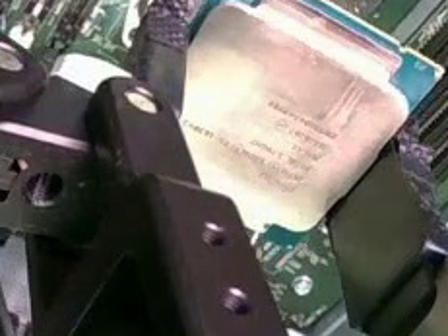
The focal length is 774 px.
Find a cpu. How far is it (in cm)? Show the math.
Location: (311, 119)
Edges: (188, 41), (371, 163)
Apparent size = sqrt((371 - 188)^2 + (163 - 41)^2) = 220 px
Real size ≈ 4.3 cm
Depth = focal length * real size / apparent size = 774 * 4.3 / 220 = 15.1 cm
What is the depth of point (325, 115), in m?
0.144
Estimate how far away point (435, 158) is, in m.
0.251
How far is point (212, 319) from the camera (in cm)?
7.4
